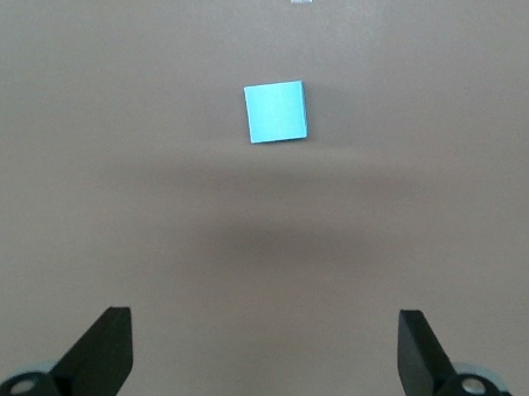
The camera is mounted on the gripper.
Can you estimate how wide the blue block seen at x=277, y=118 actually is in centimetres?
6.4

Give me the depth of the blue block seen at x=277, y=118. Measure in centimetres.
50.9

